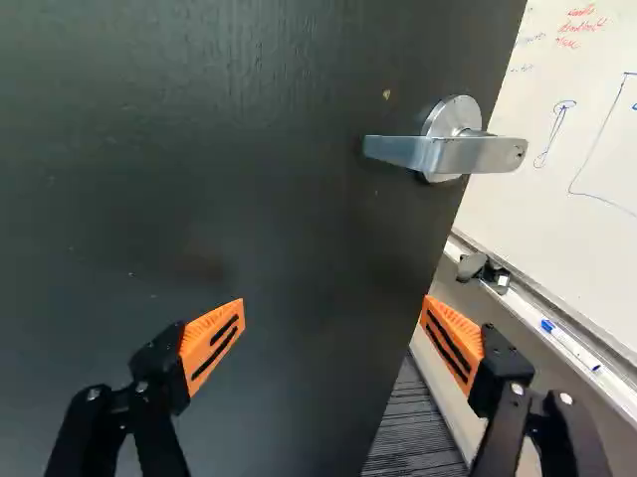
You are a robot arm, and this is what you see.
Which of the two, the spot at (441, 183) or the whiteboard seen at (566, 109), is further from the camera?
The whiteboard seen at (566, 109).
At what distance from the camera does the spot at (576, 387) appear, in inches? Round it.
About 20 inches.
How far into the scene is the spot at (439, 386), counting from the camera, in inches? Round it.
About 38 inches.
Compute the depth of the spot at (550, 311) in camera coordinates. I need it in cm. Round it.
About 52 centimeters.
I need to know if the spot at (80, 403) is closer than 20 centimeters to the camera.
Yes.
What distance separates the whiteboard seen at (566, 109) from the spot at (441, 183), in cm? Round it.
About 51 centimeters.
